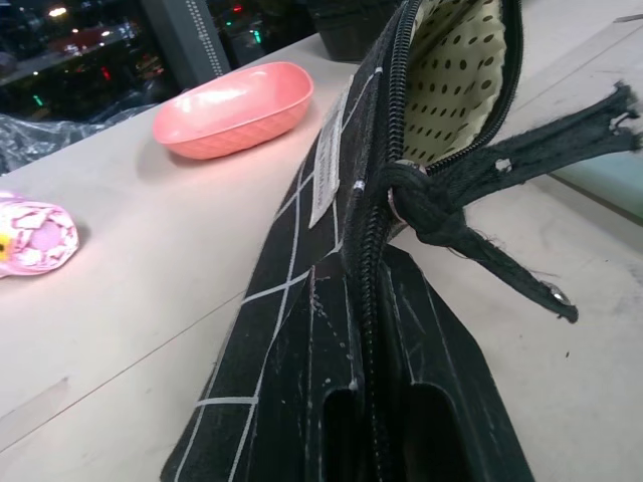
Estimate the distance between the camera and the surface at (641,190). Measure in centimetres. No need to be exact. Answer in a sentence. Measured from the camera, the surface at (641,190) is 19 cm away.
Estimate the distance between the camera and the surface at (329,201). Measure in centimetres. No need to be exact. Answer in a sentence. Measured from the camera, the surface at (329,201) is 12 cm away.
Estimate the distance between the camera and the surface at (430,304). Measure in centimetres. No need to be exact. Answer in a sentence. Measured from the camera, the surface at (430,304) is 7 cm away.
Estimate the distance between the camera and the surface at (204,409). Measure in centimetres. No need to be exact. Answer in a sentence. Measured from the camera, the surface at (204,409) is 15 cm away.
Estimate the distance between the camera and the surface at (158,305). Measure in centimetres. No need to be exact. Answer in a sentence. Measured from the camera, the surface at (158,305) is 22 cm away.
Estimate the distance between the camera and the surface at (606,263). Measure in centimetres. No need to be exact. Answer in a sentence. Measured from the camera, the surface at (606,263) is 17 cm away.
